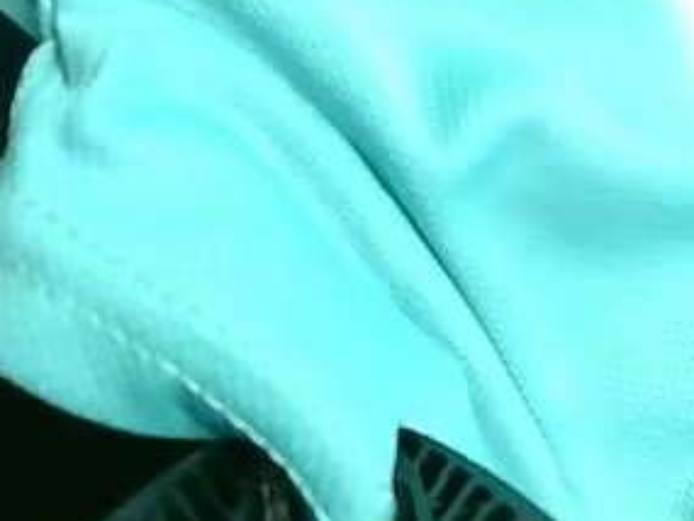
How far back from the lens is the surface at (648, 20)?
0.145 m
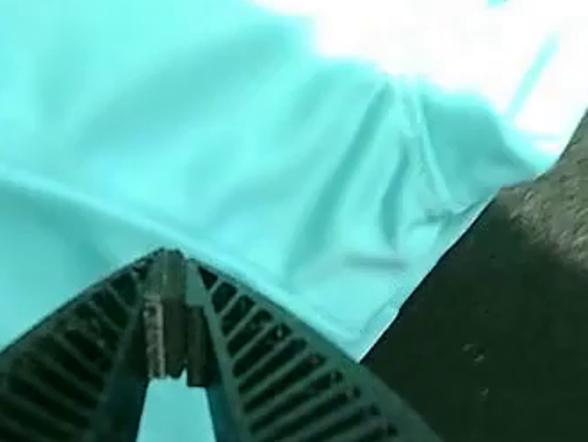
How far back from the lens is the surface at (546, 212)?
0.243 m
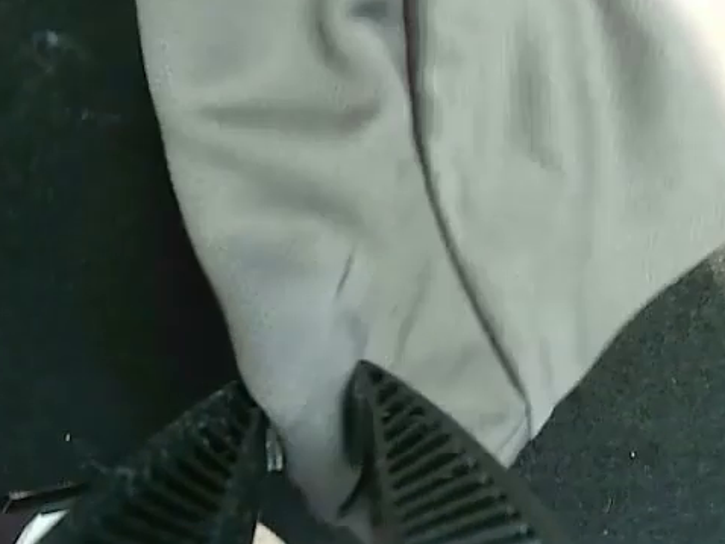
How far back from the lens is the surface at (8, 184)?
0.181 m
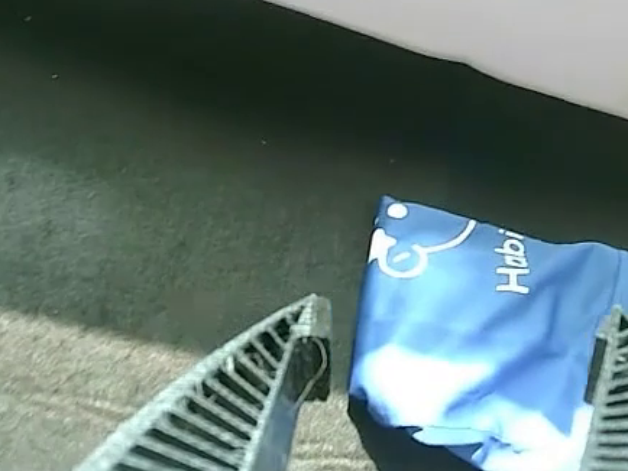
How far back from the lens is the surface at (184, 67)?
0.469 m
